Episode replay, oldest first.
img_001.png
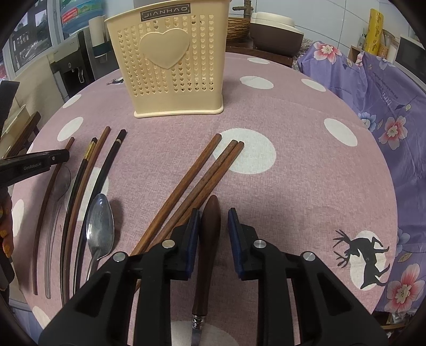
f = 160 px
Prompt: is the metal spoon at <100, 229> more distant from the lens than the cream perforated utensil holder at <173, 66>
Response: no

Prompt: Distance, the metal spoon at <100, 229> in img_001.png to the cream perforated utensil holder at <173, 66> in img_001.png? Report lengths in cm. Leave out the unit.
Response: 18.3

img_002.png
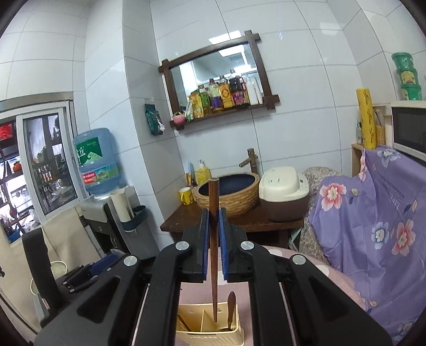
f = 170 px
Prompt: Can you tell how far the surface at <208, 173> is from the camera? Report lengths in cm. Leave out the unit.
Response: 121.7

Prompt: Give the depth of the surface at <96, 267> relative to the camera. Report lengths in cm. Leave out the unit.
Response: 17.2

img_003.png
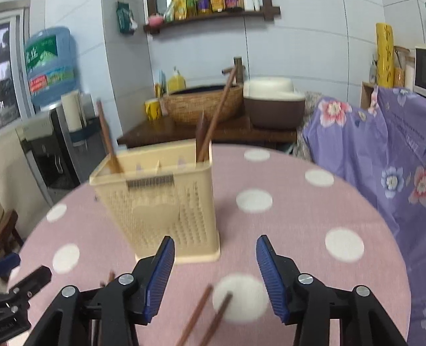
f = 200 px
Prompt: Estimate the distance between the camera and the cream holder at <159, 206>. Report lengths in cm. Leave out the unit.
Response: 22.1

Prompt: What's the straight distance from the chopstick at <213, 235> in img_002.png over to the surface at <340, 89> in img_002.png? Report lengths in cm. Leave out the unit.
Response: 124.0

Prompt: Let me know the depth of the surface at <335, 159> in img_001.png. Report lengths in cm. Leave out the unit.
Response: 16.9

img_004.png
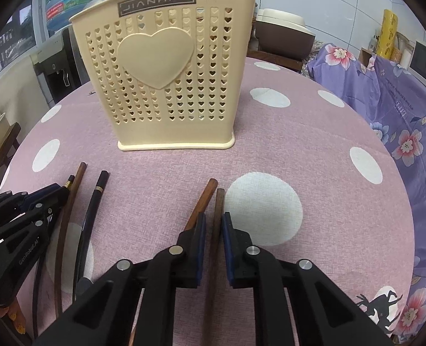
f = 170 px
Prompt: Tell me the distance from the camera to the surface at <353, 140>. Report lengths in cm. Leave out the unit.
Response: 20.4

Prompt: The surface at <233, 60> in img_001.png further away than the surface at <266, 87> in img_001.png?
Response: yes

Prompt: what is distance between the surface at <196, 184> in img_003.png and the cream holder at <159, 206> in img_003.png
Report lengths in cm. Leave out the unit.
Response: 5.2

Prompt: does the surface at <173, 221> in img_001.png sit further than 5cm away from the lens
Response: yes

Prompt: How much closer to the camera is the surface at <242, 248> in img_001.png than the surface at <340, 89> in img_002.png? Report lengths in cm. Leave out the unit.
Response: 70.8

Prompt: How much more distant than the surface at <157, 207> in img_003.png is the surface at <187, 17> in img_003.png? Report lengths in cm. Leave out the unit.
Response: 63.8

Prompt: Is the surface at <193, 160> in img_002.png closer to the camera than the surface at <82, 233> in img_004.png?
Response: no

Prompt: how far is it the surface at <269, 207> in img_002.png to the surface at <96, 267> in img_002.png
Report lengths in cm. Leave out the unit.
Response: 66.7

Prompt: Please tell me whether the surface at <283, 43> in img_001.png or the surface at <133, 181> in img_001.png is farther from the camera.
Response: surface at <283, 43> in img_001.png

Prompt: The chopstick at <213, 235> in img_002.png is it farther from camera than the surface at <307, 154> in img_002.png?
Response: no

